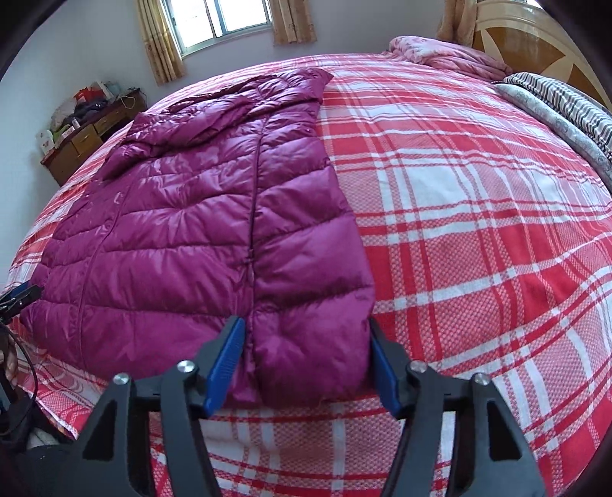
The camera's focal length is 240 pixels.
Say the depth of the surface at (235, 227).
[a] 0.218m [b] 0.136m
[b] 0.136m
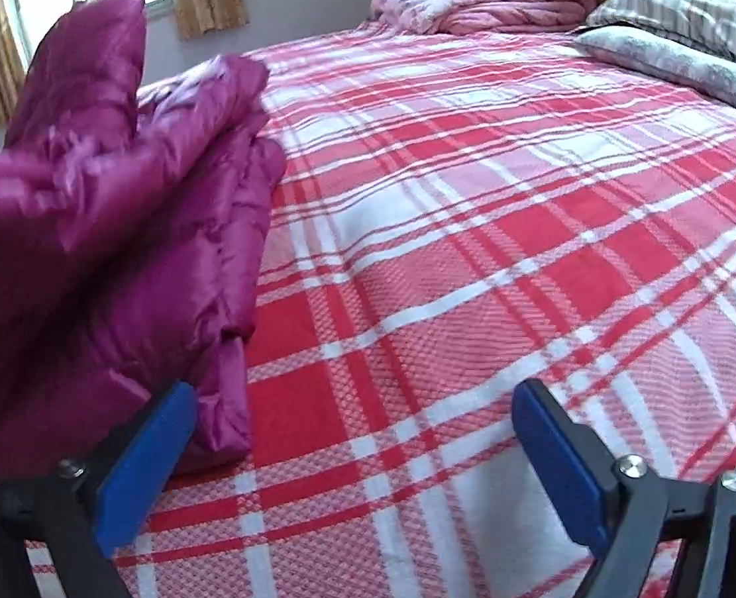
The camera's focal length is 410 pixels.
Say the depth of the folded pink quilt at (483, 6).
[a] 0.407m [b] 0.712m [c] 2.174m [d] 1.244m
[b] 0.712m
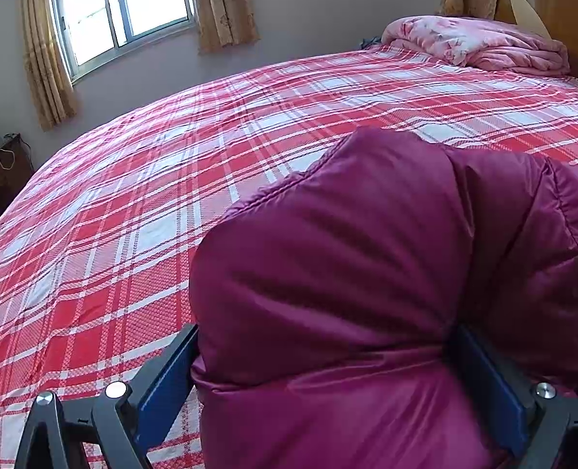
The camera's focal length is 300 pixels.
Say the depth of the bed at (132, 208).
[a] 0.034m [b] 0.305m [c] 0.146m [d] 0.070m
[b] 0.305m
